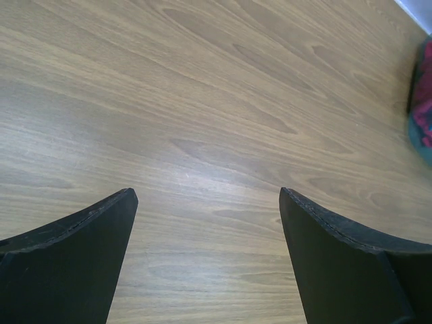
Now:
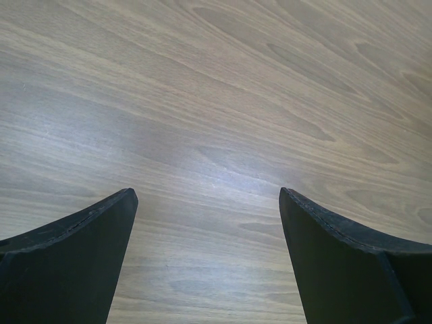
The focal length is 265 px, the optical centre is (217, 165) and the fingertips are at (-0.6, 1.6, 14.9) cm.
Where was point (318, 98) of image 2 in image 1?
[281, 94]
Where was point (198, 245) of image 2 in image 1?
[175, 232]
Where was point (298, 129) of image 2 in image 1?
[264, 123]
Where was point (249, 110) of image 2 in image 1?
[218, 105]
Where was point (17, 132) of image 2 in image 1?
out of view
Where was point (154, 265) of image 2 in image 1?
[134, 252]
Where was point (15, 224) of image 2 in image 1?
out of view
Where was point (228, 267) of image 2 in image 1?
[203, 252]
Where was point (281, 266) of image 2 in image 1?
[252, 249]
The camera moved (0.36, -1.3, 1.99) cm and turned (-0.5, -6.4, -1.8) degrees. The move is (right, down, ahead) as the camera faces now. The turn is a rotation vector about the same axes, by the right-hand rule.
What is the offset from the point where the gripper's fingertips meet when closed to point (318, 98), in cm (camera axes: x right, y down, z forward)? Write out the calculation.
Match in image 1: (281, 94)
Lens distortion: small
Without the rotation = (281, 94) rotated by (0.5, 6.4, 1.8) degrees = (316, 92)
Shift in y = 92 - 98 = -6 px, too small to triangulate
Estimated depth ≈ 34.3 cm
Right of the camera ≈ 13.2 cm
Down from the camera ≈ -8.8 cm
From the fingertips = (right, down, depth) - fingertips = (13.2, -8.8, 34.3) - (-0.6, 1.6, 14.9) = (13.8, -10.4, 19.4) cm
Would the fingertips close on that exact spot? no
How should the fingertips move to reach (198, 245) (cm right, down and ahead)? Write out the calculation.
Match in image 1: (175, 232)
Lens distortion: small
Without the rotation = (175, 232) rotated by (0.5, 6.4, 1.8) degrees = (203, 228)
Shift in y = 228 - 245 = -17 px
Pixels from centre = 228 - 165 = 63 px
Depth = (focal length × move down - pixels from centre × move ahead) / shift = (265 × (-1.3) - 63 × 1.99) / (-17) = (-344.5 - 125.37) / (-17) = -469.87 / (-17) = 27.6 cm
Right of the camera = (x - centre x) × depth / focal length = (198 - 217) × 27.6 / 265 = -2.0 cm
Down from the camera = (y - centre y) × depth / focal length = (245 - 165) × 27.6 / 265 = 8.3 cm
From the fingertips = (right, down, depth) - fingertips = (-2.0, 8.3, 27.6) - (-0.6, 1.6, 14.9) = (-1.4, 6.7, 12.7) cm
Would the fingertips close on that exact spot? no
